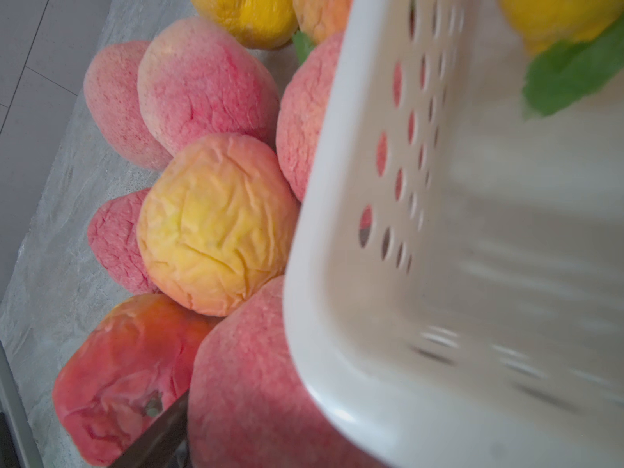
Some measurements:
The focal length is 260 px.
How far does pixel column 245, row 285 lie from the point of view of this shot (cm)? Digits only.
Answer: 9.5
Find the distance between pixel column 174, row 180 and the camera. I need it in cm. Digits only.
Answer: 9.8
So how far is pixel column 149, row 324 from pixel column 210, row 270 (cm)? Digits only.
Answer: 3.8
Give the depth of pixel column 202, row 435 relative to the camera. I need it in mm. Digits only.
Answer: 63
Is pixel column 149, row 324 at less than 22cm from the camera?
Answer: yep
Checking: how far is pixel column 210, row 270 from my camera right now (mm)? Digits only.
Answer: 91
